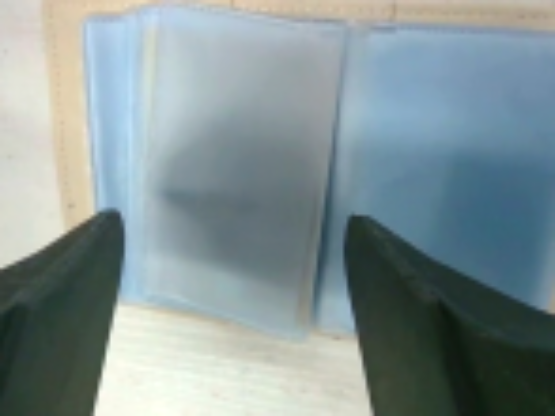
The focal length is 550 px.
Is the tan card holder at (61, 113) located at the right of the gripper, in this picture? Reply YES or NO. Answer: NO
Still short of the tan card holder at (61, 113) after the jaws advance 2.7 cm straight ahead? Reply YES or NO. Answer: YES
